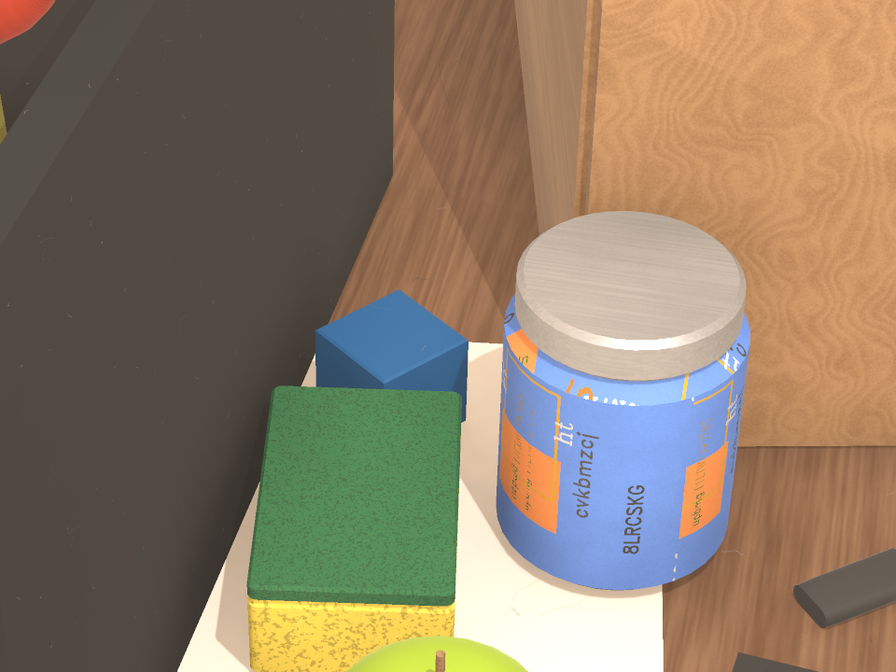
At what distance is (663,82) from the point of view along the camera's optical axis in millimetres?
738

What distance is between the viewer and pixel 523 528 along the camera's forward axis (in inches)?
30.18

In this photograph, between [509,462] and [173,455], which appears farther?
[509,462]

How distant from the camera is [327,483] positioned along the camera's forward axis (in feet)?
2.469

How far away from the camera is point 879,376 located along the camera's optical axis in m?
0.810

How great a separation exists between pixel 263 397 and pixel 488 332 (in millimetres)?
110

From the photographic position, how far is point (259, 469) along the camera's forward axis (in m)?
0.804

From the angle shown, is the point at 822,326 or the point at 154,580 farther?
the point at 822,326

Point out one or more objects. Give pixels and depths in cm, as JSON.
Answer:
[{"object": "sponge", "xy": [353, 525], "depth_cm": 73.8}]

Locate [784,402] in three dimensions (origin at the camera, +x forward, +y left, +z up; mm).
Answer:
(815, -110, -22)

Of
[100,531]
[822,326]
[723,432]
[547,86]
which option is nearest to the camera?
[100,531]

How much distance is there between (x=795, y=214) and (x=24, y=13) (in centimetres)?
25.2

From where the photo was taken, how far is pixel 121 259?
24.47 inches

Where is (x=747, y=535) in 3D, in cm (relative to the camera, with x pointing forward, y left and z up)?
(79.5, -9.5, -6.3)

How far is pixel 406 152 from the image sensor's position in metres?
0.962

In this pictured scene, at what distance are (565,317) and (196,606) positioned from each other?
0.470 feet

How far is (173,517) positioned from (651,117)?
0.605 feet

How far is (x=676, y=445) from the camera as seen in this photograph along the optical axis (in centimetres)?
73.0
